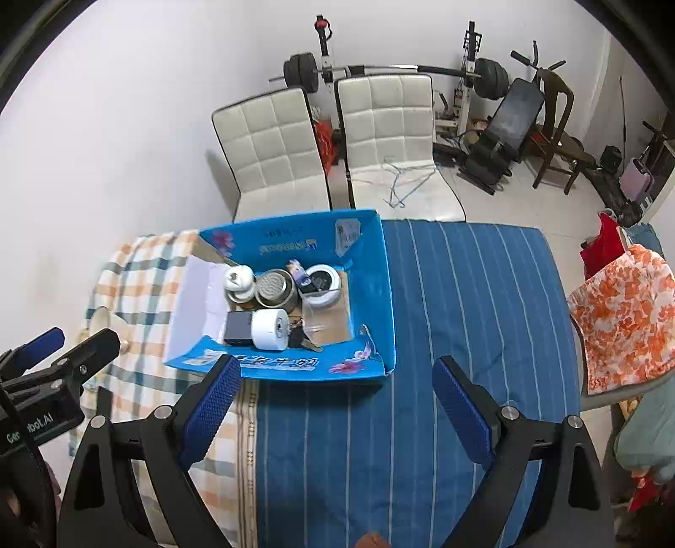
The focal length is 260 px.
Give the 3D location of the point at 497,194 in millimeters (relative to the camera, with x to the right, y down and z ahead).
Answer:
(1068, -617, 1492)

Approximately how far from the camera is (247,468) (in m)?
0.334

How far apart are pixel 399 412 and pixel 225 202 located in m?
1.303

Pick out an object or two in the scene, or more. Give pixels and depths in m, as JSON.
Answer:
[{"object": "striped blue cloth", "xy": [464, 295], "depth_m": 0.451}]

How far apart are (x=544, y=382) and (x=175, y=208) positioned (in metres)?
1.265

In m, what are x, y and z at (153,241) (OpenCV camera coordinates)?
(-0.564, -0.125, 0.614)

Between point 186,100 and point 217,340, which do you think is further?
point 186,100

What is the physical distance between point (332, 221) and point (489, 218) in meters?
1.371

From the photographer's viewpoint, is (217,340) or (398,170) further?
(398,170)

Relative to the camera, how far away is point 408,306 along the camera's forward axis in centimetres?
45.4

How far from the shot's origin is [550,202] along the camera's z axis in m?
1.424

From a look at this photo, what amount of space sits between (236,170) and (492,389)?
3.737ft

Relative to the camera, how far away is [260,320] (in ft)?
1.368

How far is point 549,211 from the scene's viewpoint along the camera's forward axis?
1385 millimetres

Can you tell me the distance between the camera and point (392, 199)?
0.964m

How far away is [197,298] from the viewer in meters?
0.420

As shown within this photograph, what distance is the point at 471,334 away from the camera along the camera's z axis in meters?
0.416

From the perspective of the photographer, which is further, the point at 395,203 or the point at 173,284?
the point at 395,203
